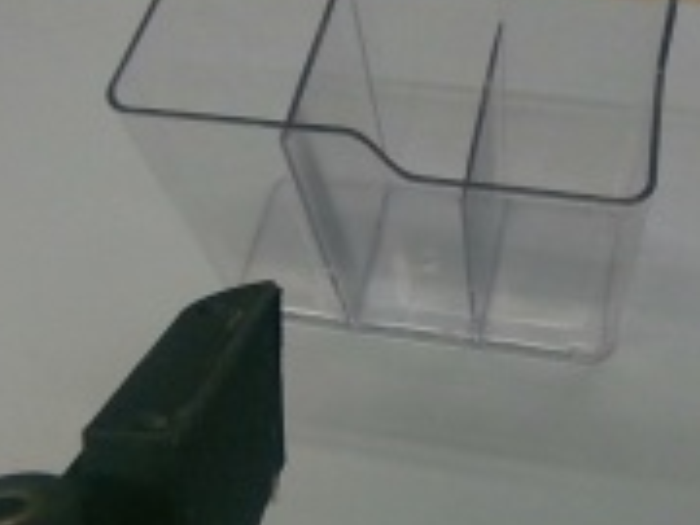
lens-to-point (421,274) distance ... 24.2 centimetres
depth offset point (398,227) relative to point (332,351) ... -5.0 centimetres
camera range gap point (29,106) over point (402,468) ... 10.8 centimetres
